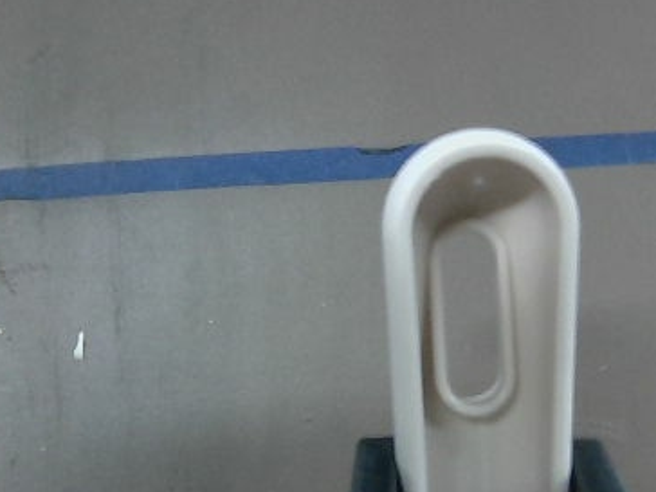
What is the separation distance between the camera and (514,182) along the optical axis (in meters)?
0.13

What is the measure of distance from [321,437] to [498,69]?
0.12 metres

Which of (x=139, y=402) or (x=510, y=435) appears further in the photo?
(x=139, y=402)

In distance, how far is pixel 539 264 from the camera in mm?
138

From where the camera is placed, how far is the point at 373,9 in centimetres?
25.9

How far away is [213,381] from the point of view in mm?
242

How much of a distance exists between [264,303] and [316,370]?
0.02 metres

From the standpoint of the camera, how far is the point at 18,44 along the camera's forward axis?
26.3 cm

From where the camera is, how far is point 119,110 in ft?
0.84

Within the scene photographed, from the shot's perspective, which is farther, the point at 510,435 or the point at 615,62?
the point at 615,62

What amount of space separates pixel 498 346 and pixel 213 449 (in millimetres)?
85

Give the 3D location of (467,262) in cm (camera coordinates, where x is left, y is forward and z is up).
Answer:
(-4.0, 23.8, -0.5)

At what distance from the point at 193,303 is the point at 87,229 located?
1.48 inches

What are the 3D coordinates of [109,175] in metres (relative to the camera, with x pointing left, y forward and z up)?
(0.063, 0.254, 0.020)

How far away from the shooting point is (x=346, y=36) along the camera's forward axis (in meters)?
0.26

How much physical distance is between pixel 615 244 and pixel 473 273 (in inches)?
1.74

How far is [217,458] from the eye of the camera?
0.24m

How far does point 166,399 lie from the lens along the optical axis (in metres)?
0.24

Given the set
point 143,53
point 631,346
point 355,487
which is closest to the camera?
point 355,487

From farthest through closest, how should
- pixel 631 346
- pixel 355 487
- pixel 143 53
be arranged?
1. pixel 143 53
2. pixel 631 346
3. pixel 355 487

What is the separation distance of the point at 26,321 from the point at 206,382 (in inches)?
2.12

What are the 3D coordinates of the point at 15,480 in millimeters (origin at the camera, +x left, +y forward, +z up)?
(85, 240, -65)
